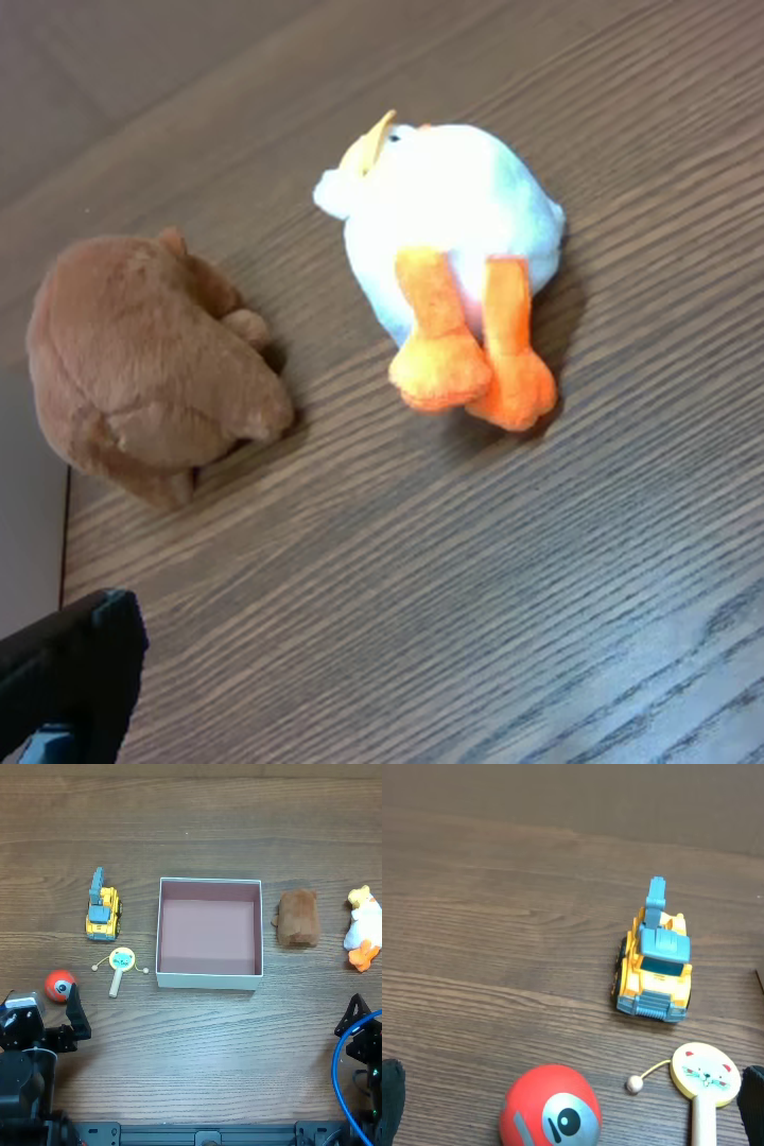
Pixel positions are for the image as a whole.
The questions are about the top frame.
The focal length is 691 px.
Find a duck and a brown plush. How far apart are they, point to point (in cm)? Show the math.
Duck: pixel (441, 217), depth ~ 22.7 cm
Brown plush: pixel (151, 363), depth ~ 24.3 cm
Gap in the image plane ~ 11.4 cm
Depth gap = 24.3 - 22.7 = 1.6 cm
Total distance = sqrt(gap in the image plane**2 + depth gap**2) = sqrt(11.4**2 + 1.6**2) = 11.5 cm
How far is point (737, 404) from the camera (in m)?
0.222
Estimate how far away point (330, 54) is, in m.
0.482
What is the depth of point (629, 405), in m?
0.236
